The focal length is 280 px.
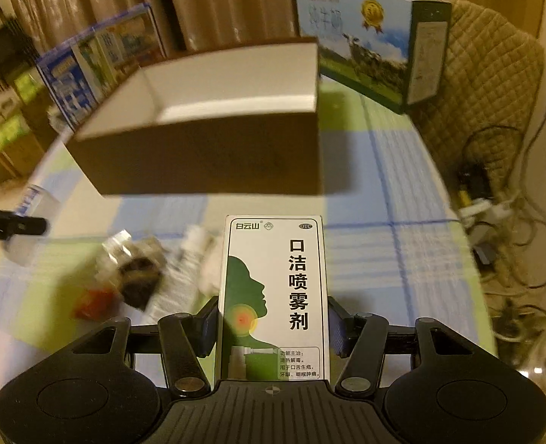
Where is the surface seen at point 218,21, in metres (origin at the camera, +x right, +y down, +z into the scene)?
(-0.285, -1.059, 1.202)

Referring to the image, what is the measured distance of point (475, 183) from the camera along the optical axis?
0.649 metres

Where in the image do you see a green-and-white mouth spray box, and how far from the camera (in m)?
[273, 295], 0.124 m

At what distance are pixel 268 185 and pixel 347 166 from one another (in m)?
0.114

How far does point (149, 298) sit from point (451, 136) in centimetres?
74.3

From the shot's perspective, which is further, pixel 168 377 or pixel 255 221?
pixel 255 221

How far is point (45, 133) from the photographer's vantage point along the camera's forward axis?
934mm

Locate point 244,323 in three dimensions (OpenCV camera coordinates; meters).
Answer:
(-0.012, 0.044, 0.117)

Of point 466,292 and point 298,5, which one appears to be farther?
point 298,5

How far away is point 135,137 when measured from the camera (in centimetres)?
29.1

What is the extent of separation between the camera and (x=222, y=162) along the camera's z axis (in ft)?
1.027

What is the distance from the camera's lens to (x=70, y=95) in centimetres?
47.2

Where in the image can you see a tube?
(193, 260)

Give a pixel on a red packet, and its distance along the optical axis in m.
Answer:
(93, 302), 0.259 m

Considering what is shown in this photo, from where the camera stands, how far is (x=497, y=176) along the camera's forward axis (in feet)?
2.125

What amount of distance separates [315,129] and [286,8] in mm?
1253

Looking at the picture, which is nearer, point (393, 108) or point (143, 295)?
point (143, 295)

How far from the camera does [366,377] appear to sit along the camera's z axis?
59 millimetres

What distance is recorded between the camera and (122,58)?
0.481m

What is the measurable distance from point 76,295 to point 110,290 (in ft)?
0.263
